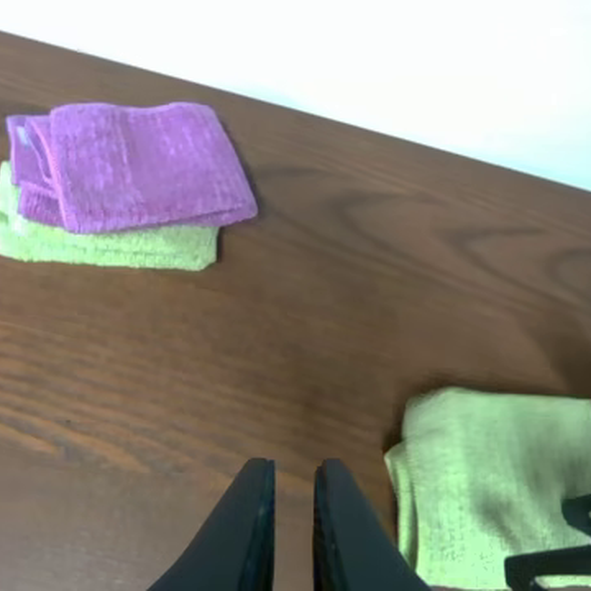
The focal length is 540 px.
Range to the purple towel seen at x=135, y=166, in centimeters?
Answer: It's 36.7 centimeters away.
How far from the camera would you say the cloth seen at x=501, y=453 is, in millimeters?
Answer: Close to 371 millimeters.
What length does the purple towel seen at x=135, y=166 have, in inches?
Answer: 5.9 inches end to end.
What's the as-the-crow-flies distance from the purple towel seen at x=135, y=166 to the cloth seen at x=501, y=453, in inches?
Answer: 12.7 inches
